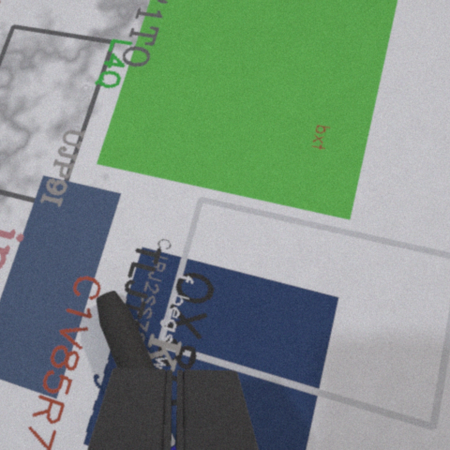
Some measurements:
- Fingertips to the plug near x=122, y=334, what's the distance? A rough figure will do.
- 42 mm
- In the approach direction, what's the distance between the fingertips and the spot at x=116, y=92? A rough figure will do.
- 86 mm
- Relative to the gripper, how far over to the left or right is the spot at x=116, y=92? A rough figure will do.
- 20 mm to the left
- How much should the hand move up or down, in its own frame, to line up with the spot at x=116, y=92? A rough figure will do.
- 57 mm up
